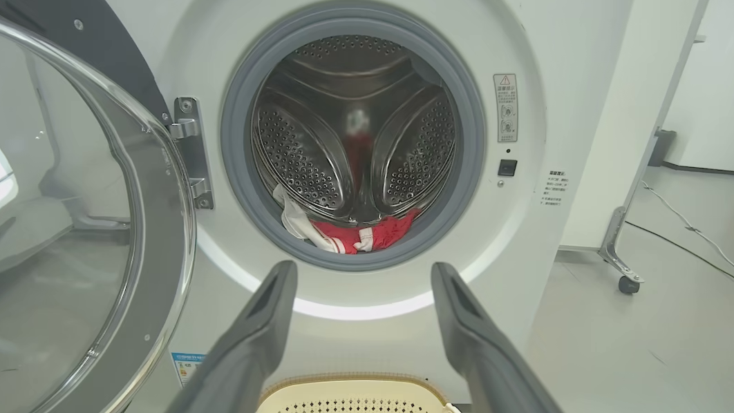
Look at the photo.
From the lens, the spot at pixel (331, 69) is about 68.9 cm away.
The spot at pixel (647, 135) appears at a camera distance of 98.5 cm.
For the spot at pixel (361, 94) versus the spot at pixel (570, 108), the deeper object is the spot at pixel (361, 94).
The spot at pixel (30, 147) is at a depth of 21.6 cm.
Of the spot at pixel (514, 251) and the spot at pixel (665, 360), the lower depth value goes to the spot at pixel (514, 251).
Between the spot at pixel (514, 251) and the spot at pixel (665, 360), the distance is 67.5 cm.
